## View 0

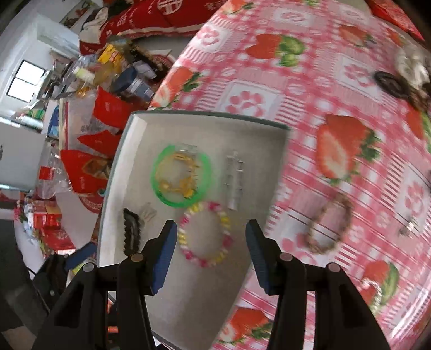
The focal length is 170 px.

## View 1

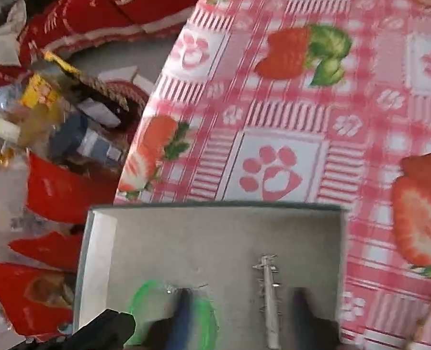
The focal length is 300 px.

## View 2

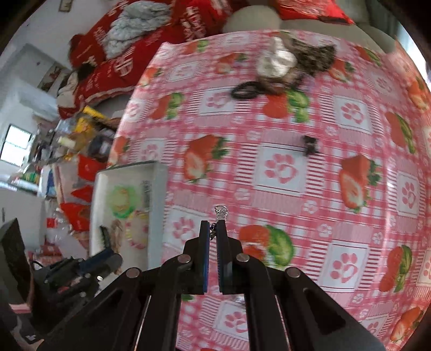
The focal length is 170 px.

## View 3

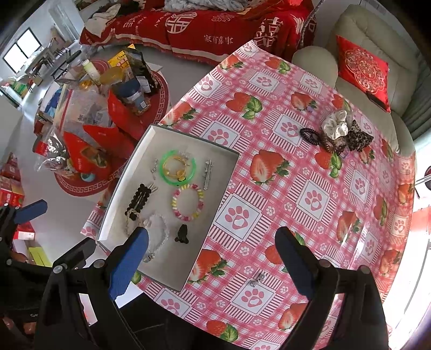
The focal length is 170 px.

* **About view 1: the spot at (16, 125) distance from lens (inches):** 28.0
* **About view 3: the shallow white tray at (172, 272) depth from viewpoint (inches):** 11.4
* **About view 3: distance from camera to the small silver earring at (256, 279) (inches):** 11.2
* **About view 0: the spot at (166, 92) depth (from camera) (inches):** 9.5
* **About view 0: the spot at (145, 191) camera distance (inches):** 8.7
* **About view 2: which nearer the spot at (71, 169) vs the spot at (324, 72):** spot at (324, 72)
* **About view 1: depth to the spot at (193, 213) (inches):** 8.1
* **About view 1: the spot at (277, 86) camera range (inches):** 9.5
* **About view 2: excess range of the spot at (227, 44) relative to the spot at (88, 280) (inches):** 8.5
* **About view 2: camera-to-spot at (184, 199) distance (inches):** 10.6
